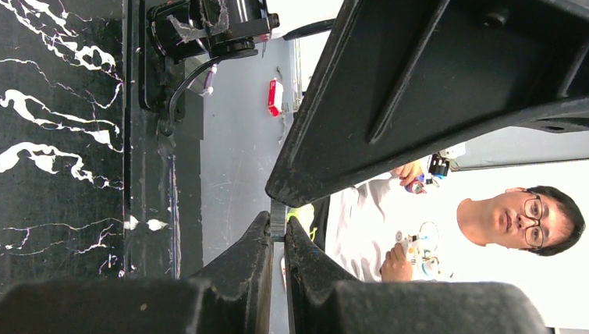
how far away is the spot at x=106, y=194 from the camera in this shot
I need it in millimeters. 317 mm.
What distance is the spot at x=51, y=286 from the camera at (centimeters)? 3.2 cm.
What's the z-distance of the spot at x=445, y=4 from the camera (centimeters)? 8.9 cm.
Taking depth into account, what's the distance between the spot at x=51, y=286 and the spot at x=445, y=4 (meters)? 0.101 m.
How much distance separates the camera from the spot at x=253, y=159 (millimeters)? 619 mm.
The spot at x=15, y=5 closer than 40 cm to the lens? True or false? True.
